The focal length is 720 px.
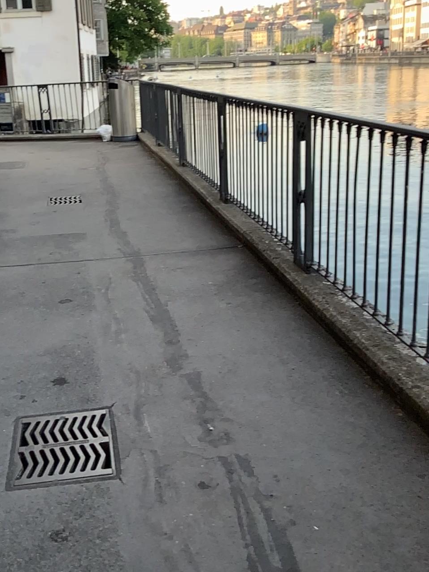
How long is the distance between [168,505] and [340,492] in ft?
1.94

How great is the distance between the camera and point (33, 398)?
10.7ft

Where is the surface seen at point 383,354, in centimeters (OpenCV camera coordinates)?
(76, 30, 327)

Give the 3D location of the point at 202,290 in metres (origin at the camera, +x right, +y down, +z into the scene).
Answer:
(-0.08, 0.03, 4.63)

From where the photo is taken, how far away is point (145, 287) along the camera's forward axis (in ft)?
15.4

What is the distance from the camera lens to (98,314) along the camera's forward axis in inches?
167

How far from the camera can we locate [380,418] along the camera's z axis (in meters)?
3.02

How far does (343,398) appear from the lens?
321cm

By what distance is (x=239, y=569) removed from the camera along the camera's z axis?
7.09ft

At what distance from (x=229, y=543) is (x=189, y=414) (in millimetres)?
857

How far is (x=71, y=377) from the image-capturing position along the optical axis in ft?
11.3

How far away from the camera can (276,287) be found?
4.77m

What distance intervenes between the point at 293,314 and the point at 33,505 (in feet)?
7.15

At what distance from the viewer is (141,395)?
3.27 meters

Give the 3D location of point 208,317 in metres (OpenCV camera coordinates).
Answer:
(-0.03, 0.18, 4.17)
